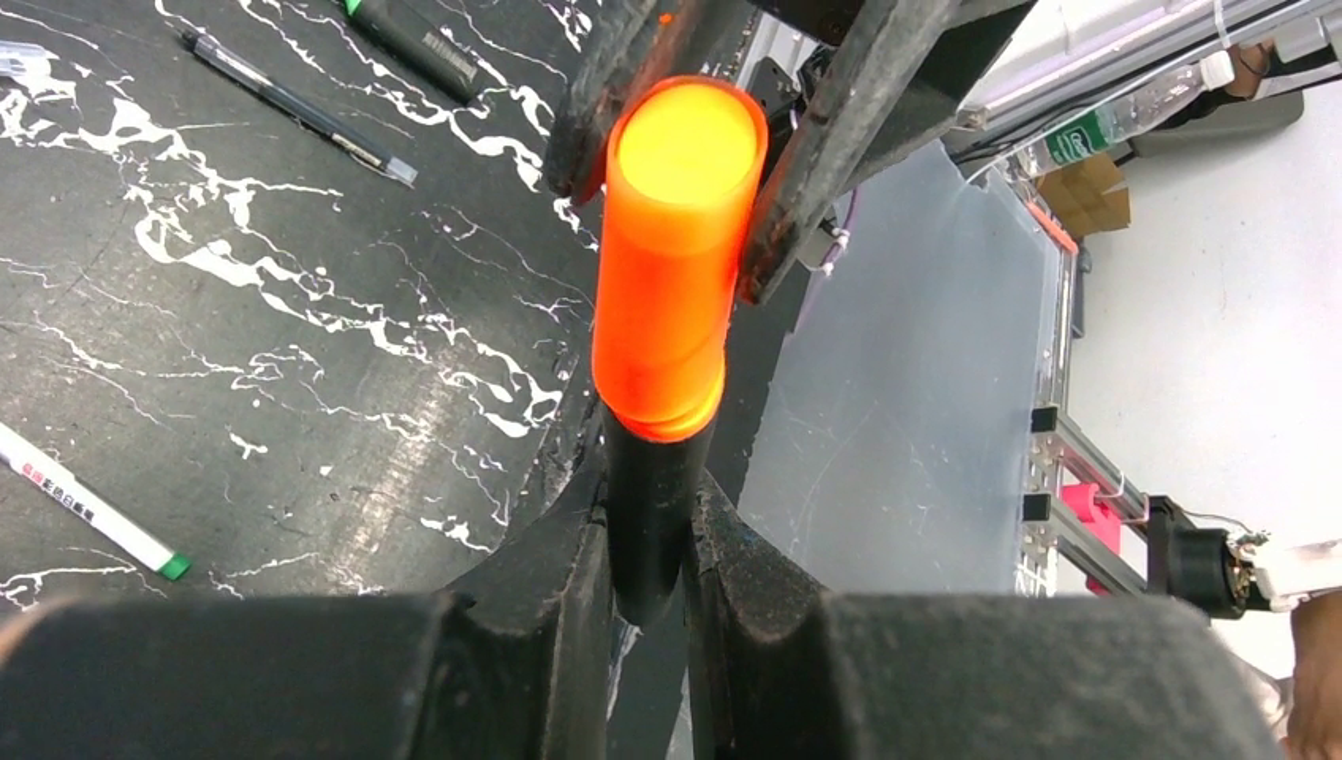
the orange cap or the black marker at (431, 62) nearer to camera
The orange cap

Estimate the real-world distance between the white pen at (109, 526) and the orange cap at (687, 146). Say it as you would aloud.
Thirty-one centimetres

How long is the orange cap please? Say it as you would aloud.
Four centimetres

